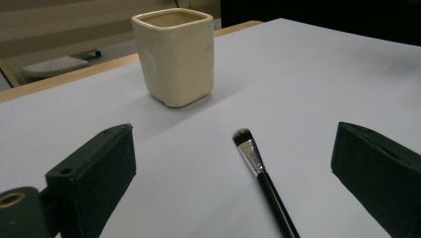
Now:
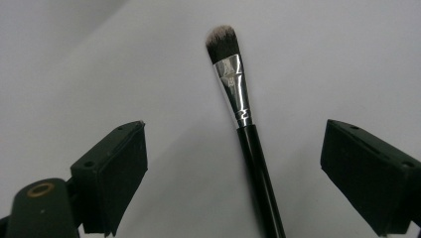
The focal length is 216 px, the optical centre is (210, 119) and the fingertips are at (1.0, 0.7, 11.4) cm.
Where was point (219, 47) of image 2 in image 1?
[241, 137]
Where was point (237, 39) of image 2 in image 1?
[252, 133]
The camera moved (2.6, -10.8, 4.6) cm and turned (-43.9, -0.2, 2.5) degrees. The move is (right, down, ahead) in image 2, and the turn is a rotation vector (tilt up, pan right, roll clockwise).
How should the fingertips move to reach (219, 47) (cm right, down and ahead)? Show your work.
Match in image 1: (241, 137)
Lens distortion: small
Without the rotation = (241, 137) rotated by (43.9, 0.2, -2.5) degrees = (247, -59)
Disparity in y = -59 - 47 = -106 px
Pixels from centre = -59 - 119 = -178 px
Depth = (focal length * move down - pixels from centre * move ahead) / disparity = (216 * (-10.8) - (-178) * 4.6) / (-106) = (-2332.8 - (-818.8)) / (-106) = -1514 / (-106) = 14.3 cm
Right of the camera = (x - centre x) * depth / focal length = (219 - 210) * 14.3 / 216 = 0.6 cm
Down from the camera = (y - centre y) * depth / focal length = (47 - 119) * 14.3 / 216 = -4.8 cm
From the fingertips = (right, down, depth) - fingertips = (0.6, -4.8, 14.3) - (1.0, 0.7, 11.4) = (-0.4, -5.5, 2.9) cm
Between the fingers? no
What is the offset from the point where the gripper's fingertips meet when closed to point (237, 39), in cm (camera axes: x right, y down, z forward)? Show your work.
Match in image 1: (252, 133)
Lens distortion: small
Without the rotation = (252, 133) rotated by (43.9, 0.2, -2.5) degrees = (262, -66)
Disparity in y = -66 - 39 = -105 px
Pixels from centre = -66 - 119 = -185 px
Depth = (focal length * move down - pixels from centre * move ahead) / disparity = (216 * (-10.8) - (-185) * 4.6) / (-105) = (-2332.8 - (-851)) / (-105) = -1481.8 / (-105) = 14.1 cm
Right of the camera = (x - centre x) * depth / focal length = (237 - 210) * 14.1 / 216 = 1.8 cm
Down from the camera = (y - centre y) * depth / focal length = (39 - 119) * 14.1 / 216 = -5.2 cm
From the fingertips = (right, down, depth) - fingertips = (1.8, -5.2, 14.1) - (1.0, 0.7, 11.4) = (0.8, -5.9, 2.7) cm
Between the fingers? no
